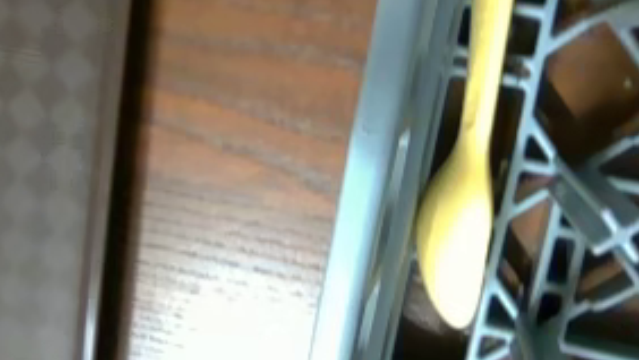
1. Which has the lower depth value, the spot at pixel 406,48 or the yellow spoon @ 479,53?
the spot at pixel 406,48
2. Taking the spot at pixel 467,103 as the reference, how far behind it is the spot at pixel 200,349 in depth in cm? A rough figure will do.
around 6 cm
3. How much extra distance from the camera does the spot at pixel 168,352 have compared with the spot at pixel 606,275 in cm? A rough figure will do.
around 5 cm
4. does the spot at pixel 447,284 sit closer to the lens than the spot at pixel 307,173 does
yes
